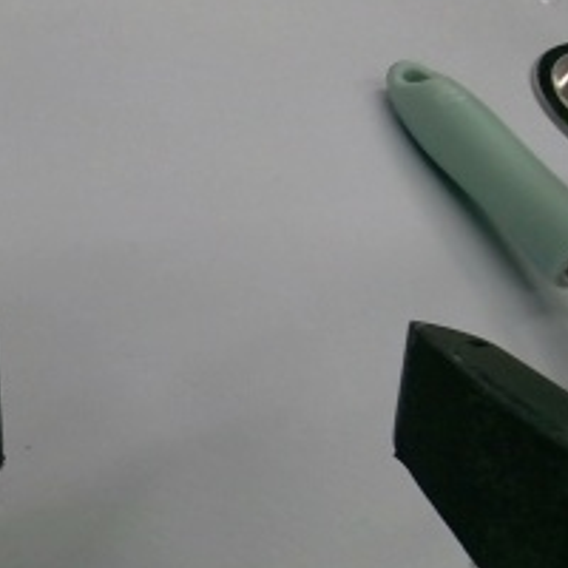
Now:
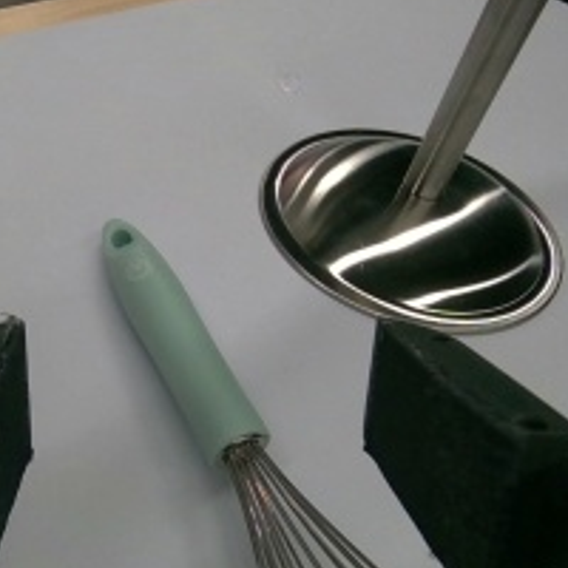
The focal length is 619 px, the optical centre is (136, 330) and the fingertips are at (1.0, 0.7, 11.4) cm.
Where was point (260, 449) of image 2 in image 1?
out of view
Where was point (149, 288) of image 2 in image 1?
[459, 112]
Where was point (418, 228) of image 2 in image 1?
out of view
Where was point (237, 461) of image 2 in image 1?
out of view
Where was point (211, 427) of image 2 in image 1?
[553, 234]
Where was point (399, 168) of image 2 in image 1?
out of view
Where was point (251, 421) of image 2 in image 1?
out of view
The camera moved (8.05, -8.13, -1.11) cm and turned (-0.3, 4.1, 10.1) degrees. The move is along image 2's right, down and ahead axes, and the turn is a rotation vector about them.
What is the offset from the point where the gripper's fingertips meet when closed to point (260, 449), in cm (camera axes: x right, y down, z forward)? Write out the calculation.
Match in image 1: out of view, so can't triangulate
Depth by eye ≈ 19.5 cm
Right of the camera = (x - centre x) × depth / focal length = (260 - 136) × 19.5 / 619 = 3.9 cm
Down from the camera = (y - centre y) × depth / focal length = (449 - 330) × 19.5 / 619 = 3.7 cm
From the fingertips = (right, down, depth) - fingertips = (3.9, 3.7, 19.5) - (1.0, 0.7, 11.4) = (2.9, 3.0, 8.1) cm
Between the fingers? no
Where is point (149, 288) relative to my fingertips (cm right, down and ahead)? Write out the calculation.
Match in image 1: (459, 112)
Lens distortion: small
Corrected for the turn = (459, 112) rotated by (0.3, -4.1, -10.1) degrees = (364, 67)
Disparity in y = 67 - 288 = -221 px
Pixels from centre = 67 - 330 = -263 px
Depth = (focal length × move down - pixels from centre × move ahead) / disparity = (619 × (-8.13) - (-263) × (-1.11)) / (-221) = (-5032.47 - 291.93) / (-221) = -5324.4 / (-221) = 24.1 cm
Right of the camera = (x - centre x) × depth / focal length = (149 - 136) × 24.1 / 619 = 0.5 cm
Down from the camera = (y - centre y) × depth / focal length = (288 - 330) × 24.1 / 619 = -1.6 cm
From the fingertips = (right, down, depth) - fingertips = (0.5, -1.6, 24.1) - (1.0, 0.7, 11.4) = (-0.5, -2.3, 12.7) cm
Between the fingers? no
